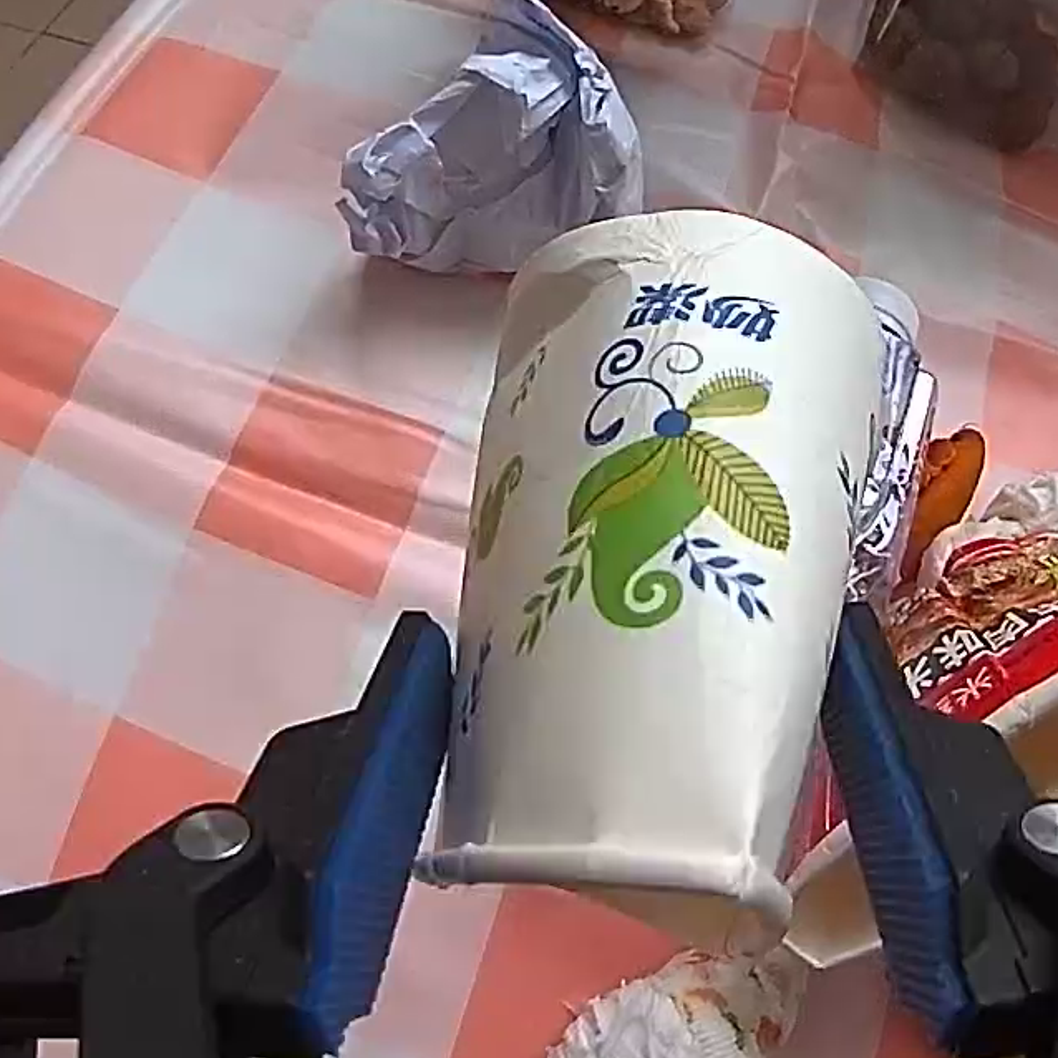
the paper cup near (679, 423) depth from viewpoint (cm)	11
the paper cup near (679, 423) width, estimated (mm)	43
